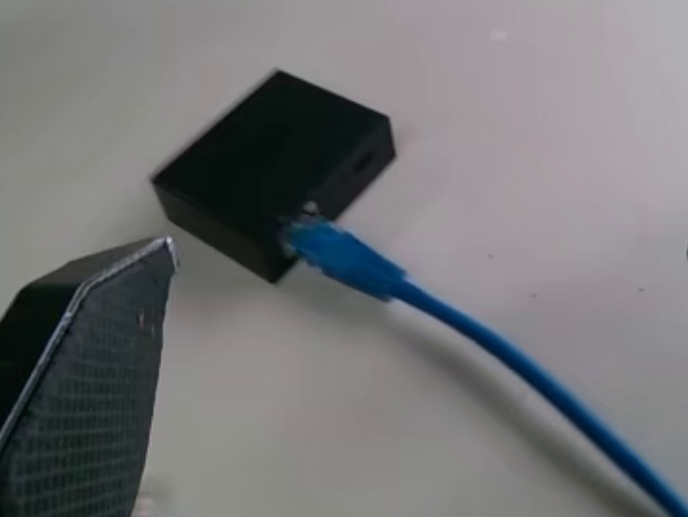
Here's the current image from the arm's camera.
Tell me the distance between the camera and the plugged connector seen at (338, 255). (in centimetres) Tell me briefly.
Maybe 19.1 cm.
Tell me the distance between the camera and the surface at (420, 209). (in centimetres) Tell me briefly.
Maybe 21.4 cm.
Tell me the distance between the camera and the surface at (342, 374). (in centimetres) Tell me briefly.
Maybe 18.4 cm.
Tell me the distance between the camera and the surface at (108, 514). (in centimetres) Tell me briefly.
Maybe 7.6 cm.
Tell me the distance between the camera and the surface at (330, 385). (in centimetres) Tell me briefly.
Maybe 18.3 cm.
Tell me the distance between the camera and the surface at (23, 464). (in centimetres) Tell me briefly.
Maybe 6.3 cm.
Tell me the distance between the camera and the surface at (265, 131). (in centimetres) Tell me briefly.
21.6 cm or so.
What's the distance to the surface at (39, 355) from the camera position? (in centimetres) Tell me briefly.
I'd estimate 6.9 cm.
